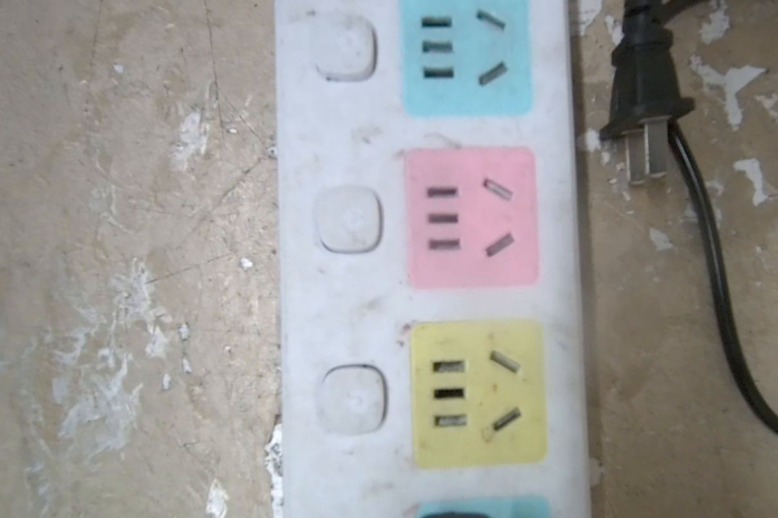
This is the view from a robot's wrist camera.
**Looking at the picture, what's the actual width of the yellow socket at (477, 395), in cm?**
3.4 cm

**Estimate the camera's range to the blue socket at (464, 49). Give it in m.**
0.117 m

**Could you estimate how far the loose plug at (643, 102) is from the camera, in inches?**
4.8 in

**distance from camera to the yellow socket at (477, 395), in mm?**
109 mm

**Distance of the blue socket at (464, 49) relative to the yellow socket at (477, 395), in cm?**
8.7 cm

